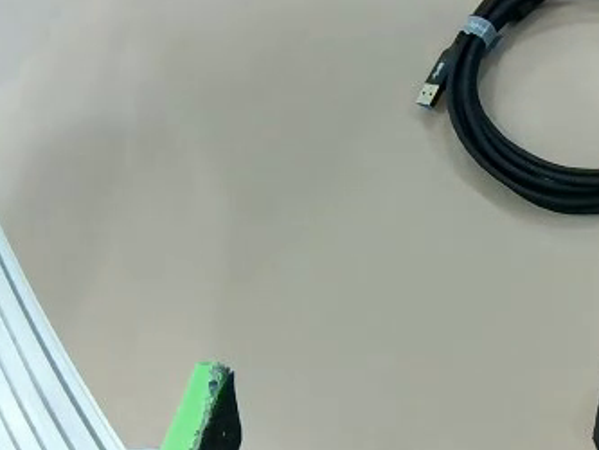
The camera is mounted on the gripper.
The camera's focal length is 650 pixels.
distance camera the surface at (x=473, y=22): 32.7 centimetres
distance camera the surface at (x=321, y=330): 32.6 centimetres
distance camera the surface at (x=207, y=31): 43.5 centimetres
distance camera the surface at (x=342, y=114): 36.5 centimetres
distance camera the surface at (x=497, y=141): 30.6 centimetres
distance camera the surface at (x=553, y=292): 28.3 centimetres
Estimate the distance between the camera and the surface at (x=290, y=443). 31.3 centimetres
